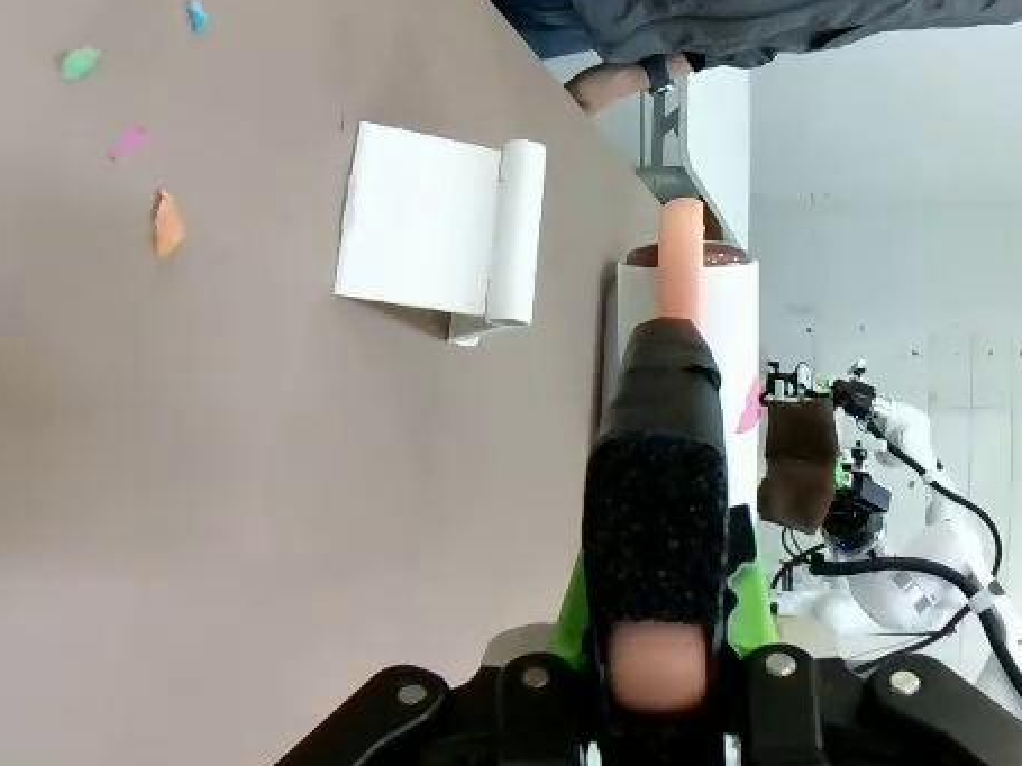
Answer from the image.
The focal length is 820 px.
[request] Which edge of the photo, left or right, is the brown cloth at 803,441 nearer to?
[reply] Right
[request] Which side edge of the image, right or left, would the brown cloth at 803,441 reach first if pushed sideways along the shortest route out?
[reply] Right
